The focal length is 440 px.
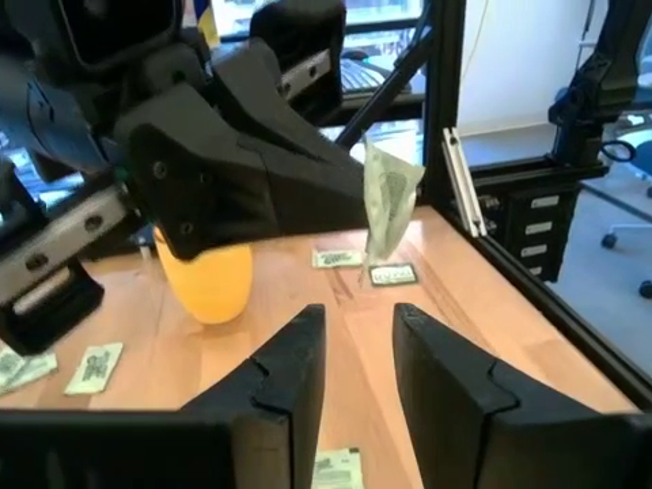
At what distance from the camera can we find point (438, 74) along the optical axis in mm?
563

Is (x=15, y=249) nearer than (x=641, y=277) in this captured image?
Yes

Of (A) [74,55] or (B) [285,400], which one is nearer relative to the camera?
(B) [285,400]

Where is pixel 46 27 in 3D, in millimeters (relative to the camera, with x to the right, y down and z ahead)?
(-91, -71, 142)

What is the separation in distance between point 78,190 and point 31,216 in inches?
0.72

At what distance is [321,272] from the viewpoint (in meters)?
0.527

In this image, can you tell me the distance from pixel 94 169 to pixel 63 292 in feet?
0.155

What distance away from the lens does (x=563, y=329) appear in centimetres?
41.4

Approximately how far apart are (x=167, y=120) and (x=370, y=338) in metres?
0.324

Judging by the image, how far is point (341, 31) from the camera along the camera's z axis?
0.209 metres

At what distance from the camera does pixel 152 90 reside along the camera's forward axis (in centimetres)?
15.2

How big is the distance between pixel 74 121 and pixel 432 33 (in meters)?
0.486

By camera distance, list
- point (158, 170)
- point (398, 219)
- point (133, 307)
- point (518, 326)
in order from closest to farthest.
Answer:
point (398, 219), point (158, 170), point (518, 326), point (133, 307)

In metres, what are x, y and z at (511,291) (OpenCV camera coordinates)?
(0.198, 0.050, 0.469)

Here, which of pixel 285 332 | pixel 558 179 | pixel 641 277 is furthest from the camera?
pixel 641 277

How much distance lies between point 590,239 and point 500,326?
208.0 cm

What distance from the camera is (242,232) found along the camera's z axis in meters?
0.154

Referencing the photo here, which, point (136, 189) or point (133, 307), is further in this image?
point (133, 307)

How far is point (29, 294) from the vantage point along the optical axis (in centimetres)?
14.7

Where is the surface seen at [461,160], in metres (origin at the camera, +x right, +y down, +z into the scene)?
(0.183, -0.113, 0.598)

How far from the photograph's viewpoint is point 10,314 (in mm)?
136

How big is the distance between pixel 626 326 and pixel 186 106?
6.213 ft

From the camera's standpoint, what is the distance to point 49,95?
0.522ft
